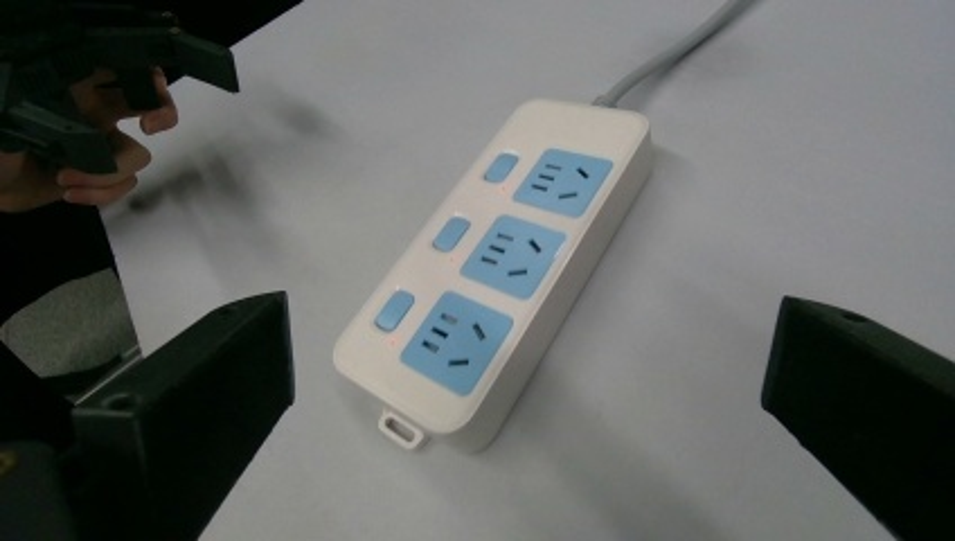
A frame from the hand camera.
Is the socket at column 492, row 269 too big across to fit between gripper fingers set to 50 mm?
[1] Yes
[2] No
[1]
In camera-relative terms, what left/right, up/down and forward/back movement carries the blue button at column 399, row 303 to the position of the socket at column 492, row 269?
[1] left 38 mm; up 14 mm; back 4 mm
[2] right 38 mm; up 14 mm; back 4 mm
[2]
